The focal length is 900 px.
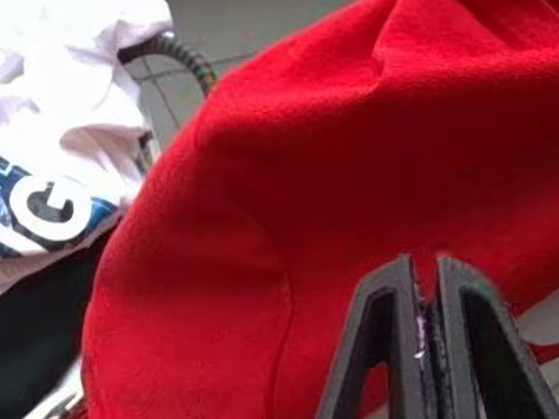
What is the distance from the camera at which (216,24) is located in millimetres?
1193

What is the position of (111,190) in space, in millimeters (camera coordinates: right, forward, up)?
(-104, 580, 11)

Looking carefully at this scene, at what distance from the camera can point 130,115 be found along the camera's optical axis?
59.3 centimetres

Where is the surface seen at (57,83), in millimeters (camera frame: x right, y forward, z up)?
(-135, 577, 75)

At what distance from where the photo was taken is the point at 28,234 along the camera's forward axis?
53.9 cm

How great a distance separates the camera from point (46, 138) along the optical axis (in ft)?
1.86

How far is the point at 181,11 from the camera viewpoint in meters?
1.17

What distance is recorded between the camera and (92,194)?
22.46 inches

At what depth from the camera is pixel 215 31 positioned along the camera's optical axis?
118.6 cm

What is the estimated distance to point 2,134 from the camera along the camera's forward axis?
0.56 m

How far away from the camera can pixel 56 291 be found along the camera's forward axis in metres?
0.57
